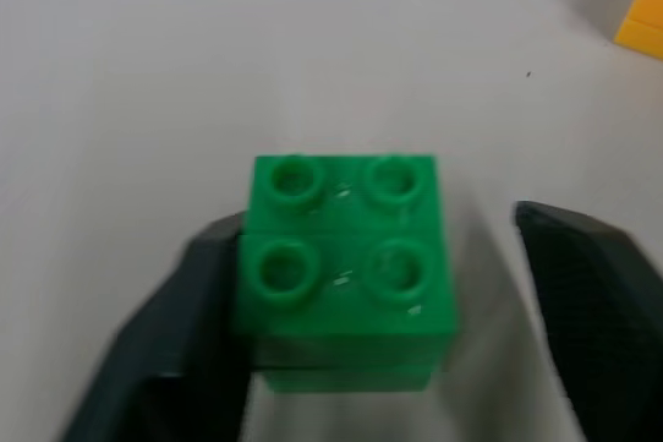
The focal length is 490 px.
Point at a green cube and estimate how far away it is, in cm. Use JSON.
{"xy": [346, 269], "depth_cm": 7.4}
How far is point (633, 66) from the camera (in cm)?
14.1
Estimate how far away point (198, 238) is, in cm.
8.0
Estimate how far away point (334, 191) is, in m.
0.080
